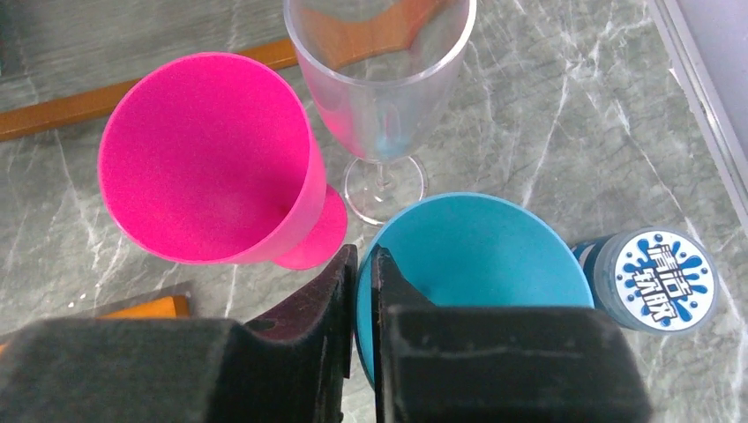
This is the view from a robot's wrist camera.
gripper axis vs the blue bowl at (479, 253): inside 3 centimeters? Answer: nope
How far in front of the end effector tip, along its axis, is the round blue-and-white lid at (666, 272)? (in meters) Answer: 0.035 meters
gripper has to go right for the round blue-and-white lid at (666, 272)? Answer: yep
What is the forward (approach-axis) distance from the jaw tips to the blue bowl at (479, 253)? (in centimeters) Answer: 1.1 centimeters
